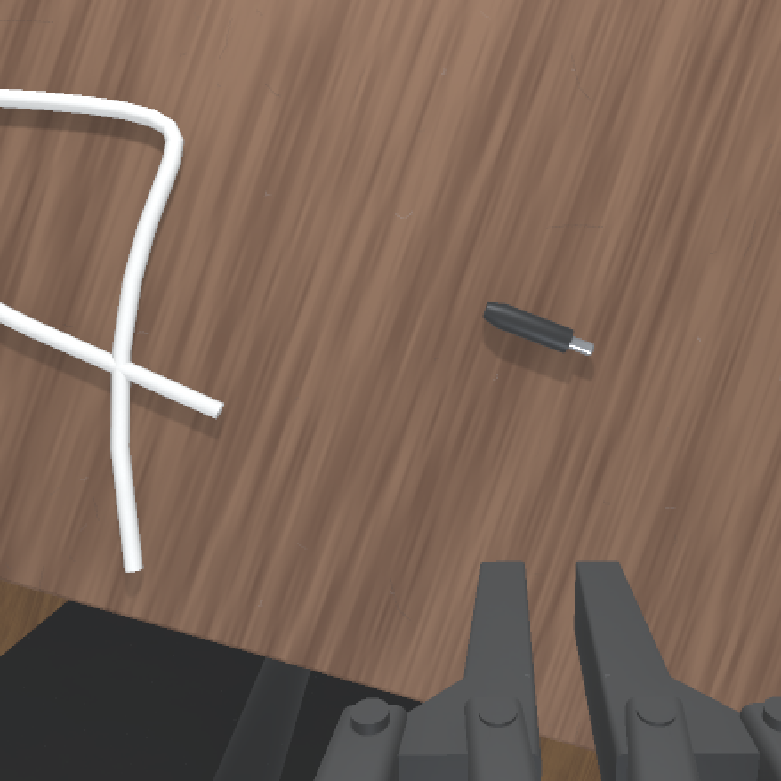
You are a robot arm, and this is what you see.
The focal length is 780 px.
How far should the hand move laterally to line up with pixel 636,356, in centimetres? 5.2 right
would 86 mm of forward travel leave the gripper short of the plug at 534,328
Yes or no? Yes.
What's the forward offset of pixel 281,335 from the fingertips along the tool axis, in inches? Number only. 7.5
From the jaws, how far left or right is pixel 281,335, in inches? 3.8 left
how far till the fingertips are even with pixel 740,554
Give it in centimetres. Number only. 19.2
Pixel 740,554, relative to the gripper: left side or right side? right
